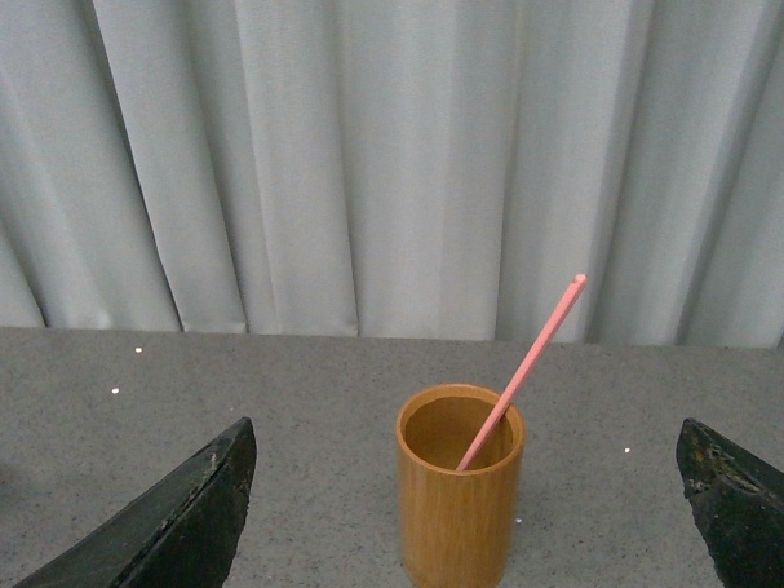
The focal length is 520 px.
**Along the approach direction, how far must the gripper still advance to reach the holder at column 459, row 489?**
~13cm

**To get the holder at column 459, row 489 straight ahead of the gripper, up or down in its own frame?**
Down

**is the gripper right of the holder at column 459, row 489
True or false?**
False

